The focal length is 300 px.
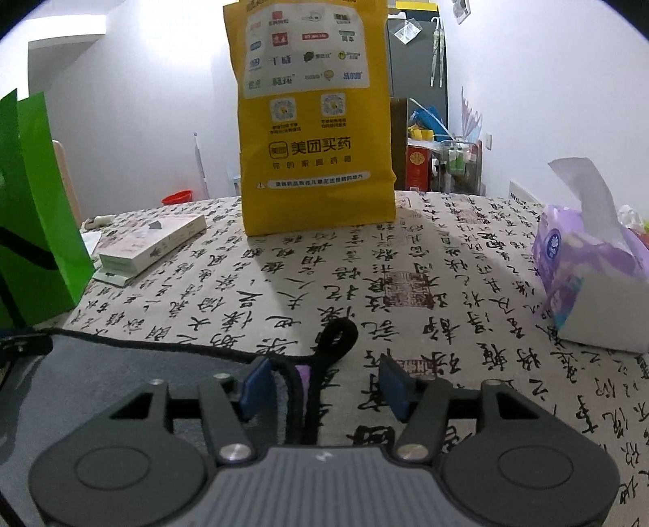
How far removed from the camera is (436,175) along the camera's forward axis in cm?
164.0

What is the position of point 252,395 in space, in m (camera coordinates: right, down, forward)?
(-0.024, 0.033, 0.091)

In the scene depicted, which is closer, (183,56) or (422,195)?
(422,195)

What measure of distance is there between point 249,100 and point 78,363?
277 mm

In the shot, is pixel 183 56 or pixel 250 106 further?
pixel 183 56

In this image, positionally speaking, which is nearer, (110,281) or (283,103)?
(283,103)

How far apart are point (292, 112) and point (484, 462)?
28.9 cm

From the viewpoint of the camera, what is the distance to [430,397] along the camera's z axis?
0.079 metres

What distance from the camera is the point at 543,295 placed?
20.9 cm

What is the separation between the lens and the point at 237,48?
0.712ft

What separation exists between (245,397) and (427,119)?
8.441ft

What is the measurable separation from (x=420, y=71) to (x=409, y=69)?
0.104 meters

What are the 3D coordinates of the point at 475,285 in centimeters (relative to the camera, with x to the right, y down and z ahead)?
(12.3, -0.5, 22.9)

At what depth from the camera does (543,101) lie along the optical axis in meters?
0.692

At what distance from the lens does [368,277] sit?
252 millimetres

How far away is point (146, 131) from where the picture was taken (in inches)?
85.97

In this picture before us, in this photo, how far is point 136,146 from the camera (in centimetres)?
226.1
